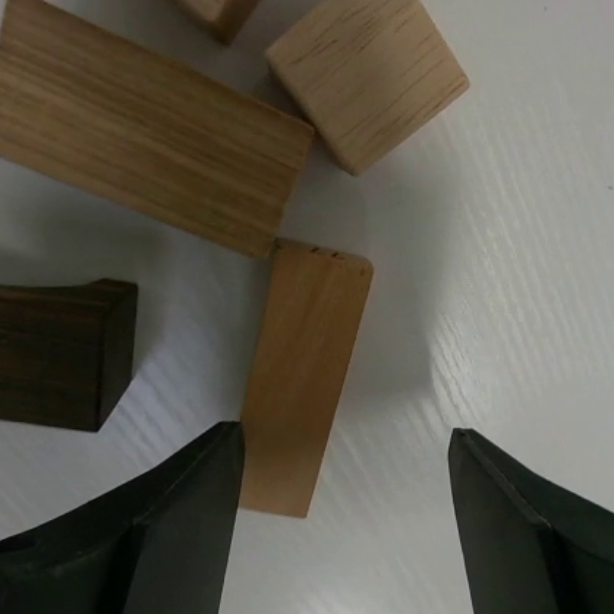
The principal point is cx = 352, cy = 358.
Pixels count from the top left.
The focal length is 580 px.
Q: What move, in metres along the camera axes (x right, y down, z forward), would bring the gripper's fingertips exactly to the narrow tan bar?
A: (-0.010, -0.017, -0.004)
